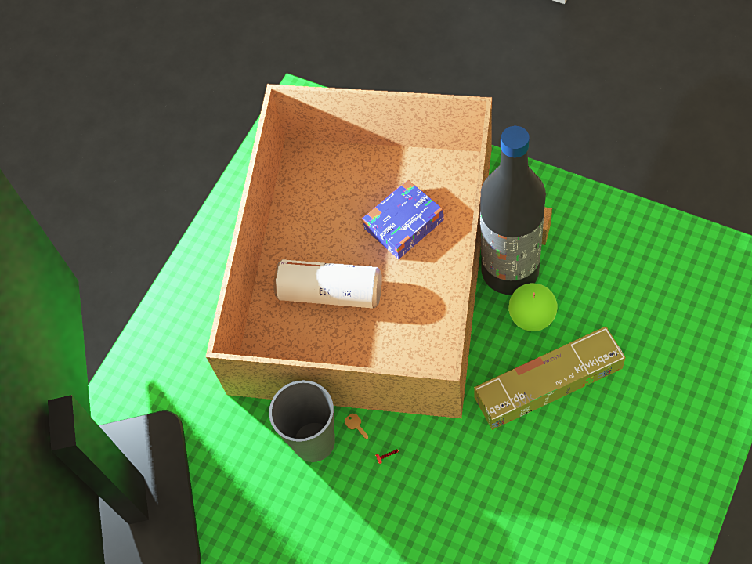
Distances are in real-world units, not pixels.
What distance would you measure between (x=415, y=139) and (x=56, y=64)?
1557 millimetres

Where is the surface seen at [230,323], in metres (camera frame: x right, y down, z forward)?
(-0.181, 0.052, 1.391)

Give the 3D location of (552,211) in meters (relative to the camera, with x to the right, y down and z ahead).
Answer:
(0.238, -0.096, 1.506)

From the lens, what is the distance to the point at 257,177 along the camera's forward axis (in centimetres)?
146.0

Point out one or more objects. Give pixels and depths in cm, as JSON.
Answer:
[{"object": "key", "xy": [355, 424], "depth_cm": 138.7}]

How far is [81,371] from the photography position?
1.297 m

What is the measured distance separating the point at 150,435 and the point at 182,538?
141 mm

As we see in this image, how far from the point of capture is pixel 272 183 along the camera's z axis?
5.061 ft

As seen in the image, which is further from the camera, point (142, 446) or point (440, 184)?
point (440, 184)

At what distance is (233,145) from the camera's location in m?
2.641

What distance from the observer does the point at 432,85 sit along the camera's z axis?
267.0cm

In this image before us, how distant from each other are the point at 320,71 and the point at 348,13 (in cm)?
18.9

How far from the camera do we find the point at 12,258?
3.708 feet

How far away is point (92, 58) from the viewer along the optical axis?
2803 mm

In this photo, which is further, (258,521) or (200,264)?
(200,264)

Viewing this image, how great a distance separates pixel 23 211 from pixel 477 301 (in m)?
0.578

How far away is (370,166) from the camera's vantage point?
1562 millimetres

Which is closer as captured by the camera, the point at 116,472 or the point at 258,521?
the point at 116,472
